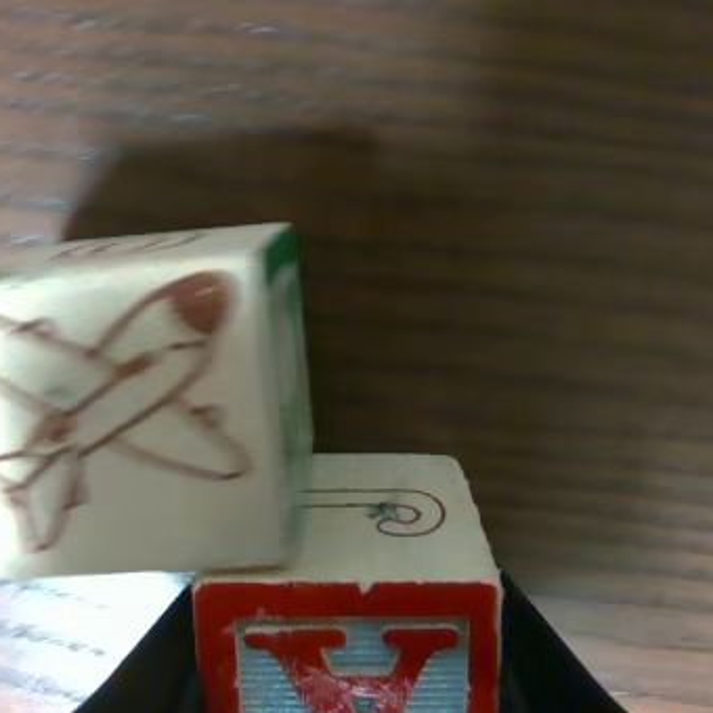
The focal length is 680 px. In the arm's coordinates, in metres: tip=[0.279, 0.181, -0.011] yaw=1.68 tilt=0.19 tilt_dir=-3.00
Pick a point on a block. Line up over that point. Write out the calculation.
Block: pixel (349, 638)
Going straight down, the gripper lands at: (338, 624)
Offset right in the picture ≈ 0.002 m
Offset up in the picture ≈ 0.015 m (measured parallel to the ground, though from here the point appears below the landing spot)
Picture right, in the arm's axes = (cos(yaw), sin(yaw)) = (cos(1.68), sin(1.68)) = (-0.109, 0.994)
Picture up, in the arm's axes = (-sin(yaw), cos(yaw)) = (-0.994, -0.109)
Move = offset right × picture right + offset up × picture up = 0.002 × (-0.109, 0.994) + 0.015 × (-0.994, -0.109) = (-0.015, 0.000) m
New position = tip + move = (0.279, 0.181) + (-0.015, 0.000) = (0.264, 0.181) m
Distance to move = √((-0.015)² + 0.000²) = 0.015 m
Lined up already (within 0.02 m)? 0.015 < 0.02, so yes
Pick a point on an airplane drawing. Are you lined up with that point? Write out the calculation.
Airplane drawing: pixel (101, 389)
Going straight down, the gripper lands at: (338, 624)
Offset right in the picture ≈ -0.021 m
Offset up in the picture ≈ 0.041 m
Picture right, in the arm's axes = (cos(yaw), sin(yaw)) = (cos(1.68), sin(1.68)) = (-0.109, 0.994)
Picture up, in the arm's axes = (-sin(yaw), cos(yaw)) = (-0.994, -0.109)
Move = offset right × picture right + offset up × picture up = -0.021 × (-0.109, 0.994) + 0.041 × (-0.994, -0.109) = (-0.038, -0.025) m
New position = tip + move = (0.279, 0.181) + (-0.038, -0.025) = (0.241, 0.156) m
Distance to move = √((-0.038)² + (-0.025)²) = 0.045 m
Lined up (within 0.02 m)? 0.045 ≥ 0.02, so no
